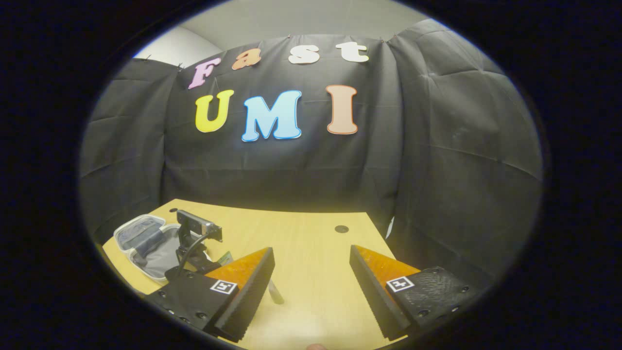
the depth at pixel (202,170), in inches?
32.3 in
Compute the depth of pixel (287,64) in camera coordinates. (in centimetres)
65.2 cm
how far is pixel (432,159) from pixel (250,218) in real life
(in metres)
0.824 m
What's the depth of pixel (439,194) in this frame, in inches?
18.2 in
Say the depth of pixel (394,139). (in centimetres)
67.4 cm
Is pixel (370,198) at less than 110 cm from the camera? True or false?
true
